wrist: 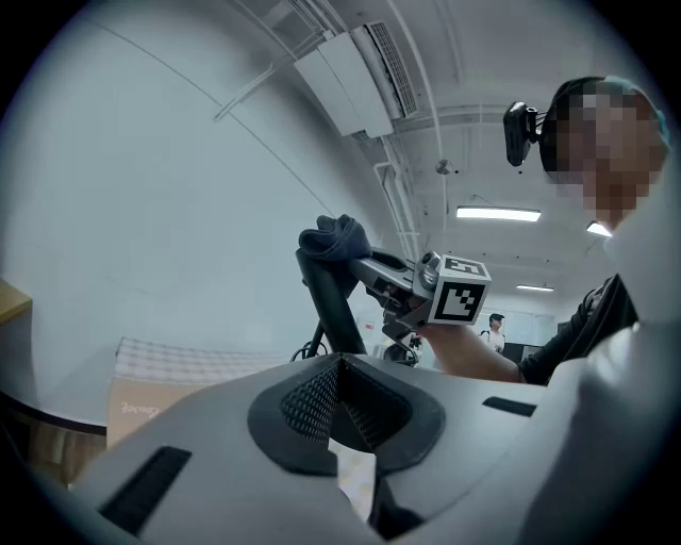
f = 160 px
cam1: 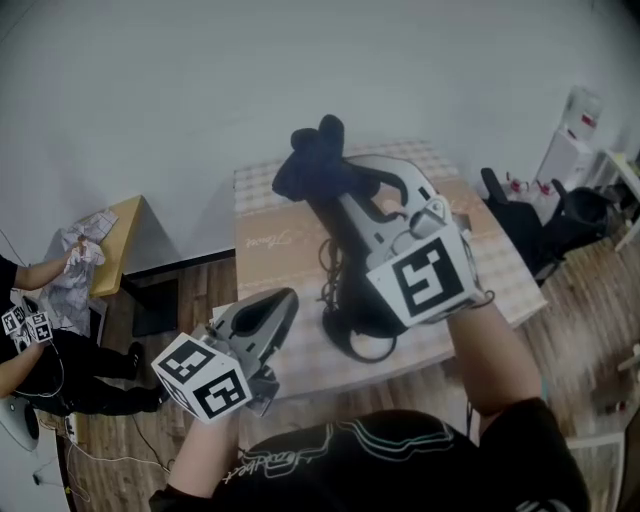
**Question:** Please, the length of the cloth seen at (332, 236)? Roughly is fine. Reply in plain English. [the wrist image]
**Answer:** Roughly 88mm at its longest.

